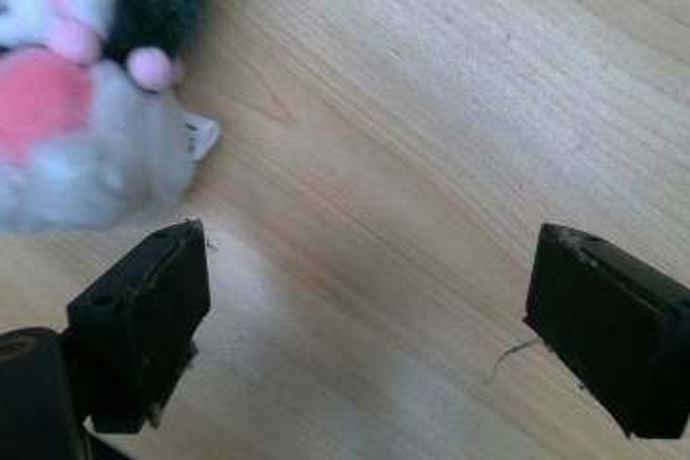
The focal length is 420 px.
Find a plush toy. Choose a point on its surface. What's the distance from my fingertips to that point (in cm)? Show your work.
Where the fingertips would meet: at (365, 261), depth ≈ 11.2 cm
Plush toy: at (50, 123), depth ≈ 8.8 cm
Ahead = object depth - fingertip depth = 8.8 - 11.2 = -2.4 cm
Right of the fingertips ≈ -6.9 cm
Down from the fingertips ≈ -3.1 cm
Total distance = sqrt(ahead^2 + right^2 + down^2) = sqrt((-2.4)^2 + (-6.9)^2 + (-3.1)^2) = 7.9 cm
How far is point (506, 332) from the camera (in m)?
0.15
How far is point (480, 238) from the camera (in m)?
0.14
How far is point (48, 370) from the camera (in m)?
0.06
